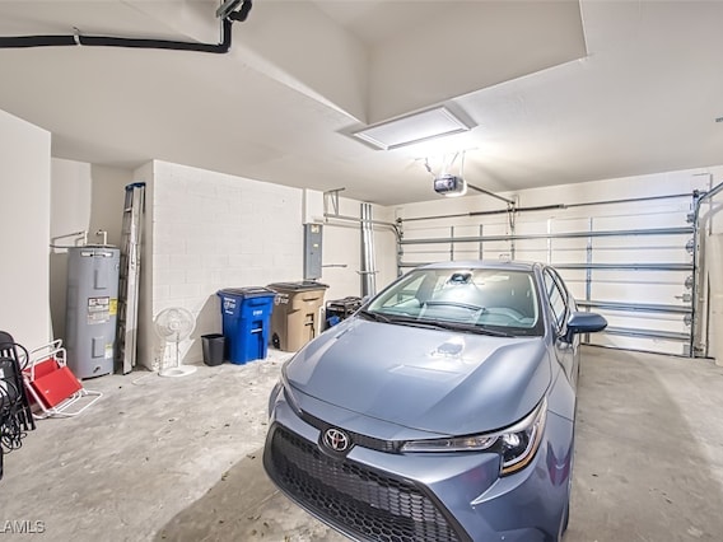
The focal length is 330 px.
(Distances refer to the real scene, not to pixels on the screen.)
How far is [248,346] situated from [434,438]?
3.64 metres

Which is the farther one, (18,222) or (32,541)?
(18,222)

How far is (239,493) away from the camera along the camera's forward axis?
191 centimetres

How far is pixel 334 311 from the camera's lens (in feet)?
19.0

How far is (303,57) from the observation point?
2262 millimetres

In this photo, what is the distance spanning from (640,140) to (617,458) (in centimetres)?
315

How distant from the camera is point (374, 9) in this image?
92.7 inches

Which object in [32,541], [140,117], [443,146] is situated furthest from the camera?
[443,146]

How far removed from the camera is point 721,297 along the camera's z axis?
419 centimetres

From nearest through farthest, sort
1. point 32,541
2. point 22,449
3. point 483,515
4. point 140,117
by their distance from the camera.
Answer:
point 483,515 → point 32,541 → point 22,449 → point 140,117

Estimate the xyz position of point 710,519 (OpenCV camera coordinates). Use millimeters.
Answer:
(1826, 1301, 1713)

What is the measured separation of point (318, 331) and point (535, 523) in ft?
14.8

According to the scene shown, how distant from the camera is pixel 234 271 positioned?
15.8 ft

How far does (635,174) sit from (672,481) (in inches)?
180

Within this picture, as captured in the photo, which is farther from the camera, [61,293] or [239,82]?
[61,293]

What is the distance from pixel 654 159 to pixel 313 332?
516 cm

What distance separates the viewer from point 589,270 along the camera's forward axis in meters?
5.35

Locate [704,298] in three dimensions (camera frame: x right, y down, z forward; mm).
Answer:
(4751, 381, 4541)

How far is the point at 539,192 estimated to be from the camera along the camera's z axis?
5808 millimetres

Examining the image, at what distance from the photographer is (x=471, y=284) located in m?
2.38

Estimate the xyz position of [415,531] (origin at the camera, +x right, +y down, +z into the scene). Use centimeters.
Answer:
(19, 91, 116)

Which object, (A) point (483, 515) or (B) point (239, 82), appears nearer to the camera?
(A) point (483, 515)

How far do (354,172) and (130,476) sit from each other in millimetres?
3922
